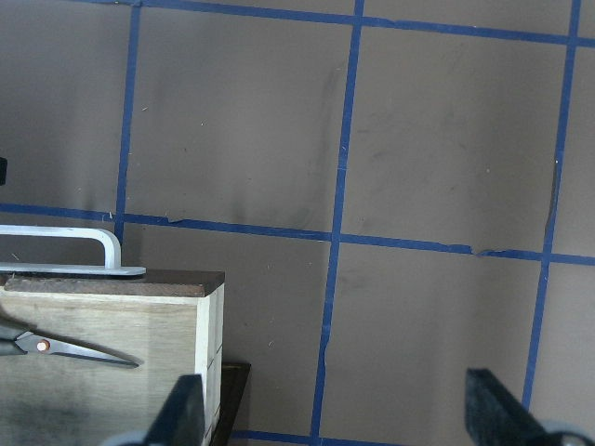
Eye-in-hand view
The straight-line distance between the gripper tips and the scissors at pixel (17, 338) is 13 in.
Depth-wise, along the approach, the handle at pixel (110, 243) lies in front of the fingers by 9 in.
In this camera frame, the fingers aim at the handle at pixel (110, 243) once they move up.
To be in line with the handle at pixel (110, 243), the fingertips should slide 7 in to the left.
